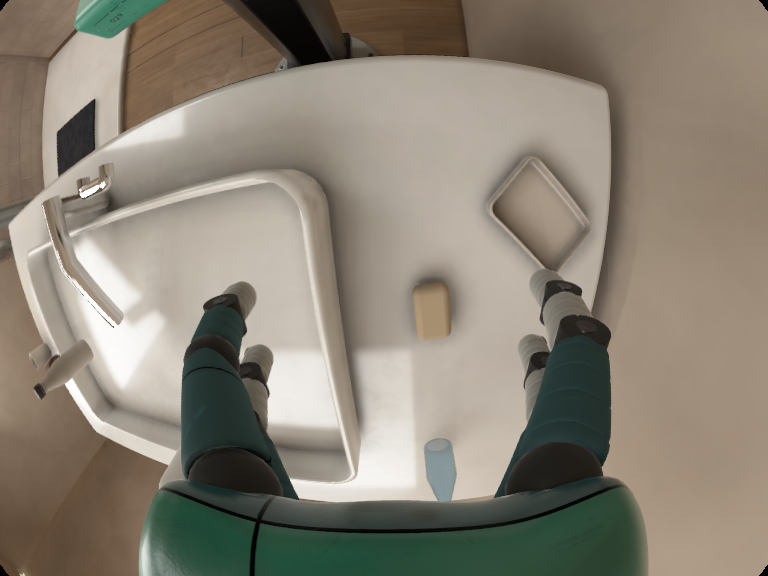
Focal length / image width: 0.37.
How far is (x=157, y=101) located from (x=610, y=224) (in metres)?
1.88

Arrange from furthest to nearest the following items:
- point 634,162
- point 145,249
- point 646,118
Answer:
point 145,249 > point 634,162 > point 646,118

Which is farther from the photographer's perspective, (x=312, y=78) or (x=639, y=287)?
(x=639, y=287)

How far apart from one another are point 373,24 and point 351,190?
1139 millimetres

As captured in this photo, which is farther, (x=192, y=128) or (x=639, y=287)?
(x=639, y=287)

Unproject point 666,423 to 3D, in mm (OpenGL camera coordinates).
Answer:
(374, -179, -212)

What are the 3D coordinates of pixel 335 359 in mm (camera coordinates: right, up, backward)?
(-56, -82, -319)

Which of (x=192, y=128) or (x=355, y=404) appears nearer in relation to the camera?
(x=192, y=128)

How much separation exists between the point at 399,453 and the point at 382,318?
0.30 m

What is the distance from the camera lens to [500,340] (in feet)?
1.23

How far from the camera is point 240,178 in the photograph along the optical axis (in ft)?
0.76

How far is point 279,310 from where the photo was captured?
36.4 cm

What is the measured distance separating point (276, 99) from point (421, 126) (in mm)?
170

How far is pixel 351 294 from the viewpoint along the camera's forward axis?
1.156 feet

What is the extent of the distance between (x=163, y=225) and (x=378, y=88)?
0.34 meters

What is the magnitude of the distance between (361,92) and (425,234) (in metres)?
0.18

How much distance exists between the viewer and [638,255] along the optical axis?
295 mm

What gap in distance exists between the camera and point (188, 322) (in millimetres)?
380

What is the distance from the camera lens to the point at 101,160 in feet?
0.90

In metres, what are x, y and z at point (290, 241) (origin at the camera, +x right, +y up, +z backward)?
(-0.113, 0.056, -0.328)

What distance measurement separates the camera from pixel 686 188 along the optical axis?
0.19m

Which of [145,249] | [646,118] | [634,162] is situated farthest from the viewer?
[145,249]

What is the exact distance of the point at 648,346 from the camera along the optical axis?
10.75 inches
